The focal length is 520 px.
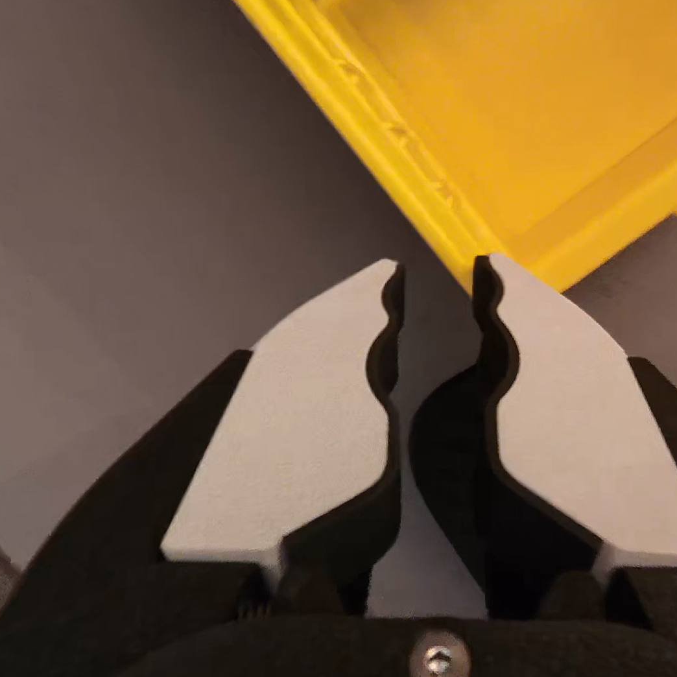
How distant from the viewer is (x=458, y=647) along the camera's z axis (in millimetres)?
52

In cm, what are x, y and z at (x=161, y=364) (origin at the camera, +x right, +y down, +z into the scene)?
(-8.7, 1.1, 30.3)

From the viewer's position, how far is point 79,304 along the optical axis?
0.303 m

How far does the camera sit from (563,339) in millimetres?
92

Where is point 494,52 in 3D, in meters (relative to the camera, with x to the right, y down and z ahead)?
(0.067, -0.122, 0.205)

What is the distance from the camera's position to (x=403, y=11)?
0.210m

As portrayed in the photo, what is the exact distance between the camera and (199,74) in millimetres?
244

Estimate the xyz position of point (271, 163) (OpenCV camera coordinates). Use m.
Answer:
(-0.028, -0.083, 0.249)

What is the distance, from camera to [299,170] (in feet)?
0.806

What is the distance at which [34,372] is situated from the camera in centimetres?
32.6

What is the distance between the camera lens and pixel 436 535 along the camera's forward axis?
0.955ft

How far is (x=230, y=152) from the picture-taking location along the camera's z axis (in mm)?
253
